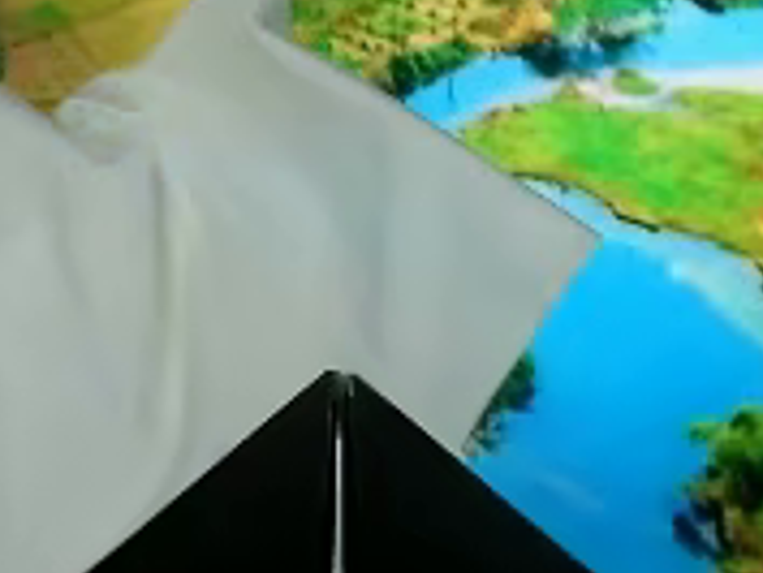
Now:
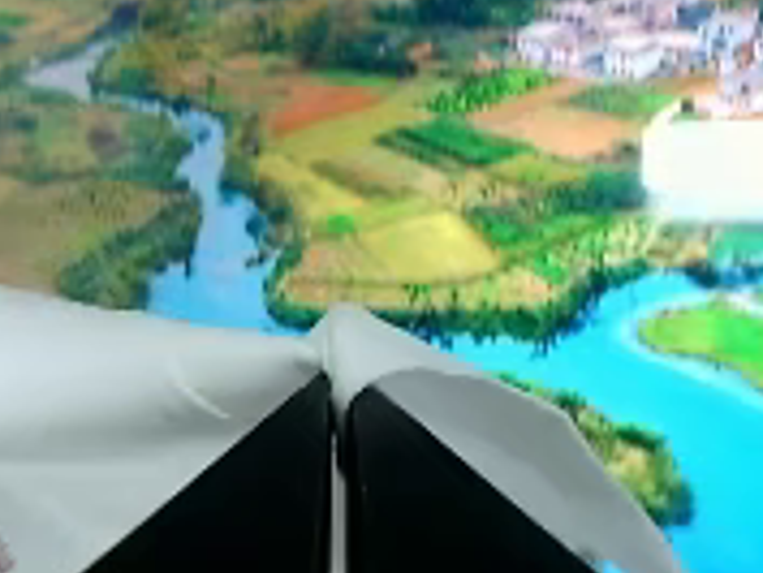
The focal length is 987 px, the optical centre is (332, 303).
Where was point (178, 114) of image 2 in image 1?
out of view
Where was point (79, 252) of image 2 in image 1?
out of view
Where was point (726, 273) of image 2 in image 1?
[577, 50]
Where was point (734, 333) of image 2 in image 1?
[588, 138]
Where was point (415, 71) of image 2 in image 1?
out of view
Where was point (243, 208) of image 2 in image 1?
out of view
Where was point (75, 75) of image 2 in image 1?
out of view
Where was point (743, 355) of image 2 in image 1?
[601, 170]
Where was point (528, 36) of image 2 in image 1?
out of view
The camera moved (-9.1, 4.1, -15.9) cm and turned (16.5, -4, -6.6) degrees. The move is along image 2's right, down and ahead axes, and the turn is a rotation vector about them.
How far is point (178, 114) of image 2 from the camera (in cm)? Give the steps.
Match in image 1: out of view, so can't triangulate
Depth by eye ≈ 69.9 cm
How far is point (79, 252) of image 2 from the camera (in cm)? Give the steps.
Match in image 1: out of view, so can't triangulate
Depth by eye ≈ 69.8 cm
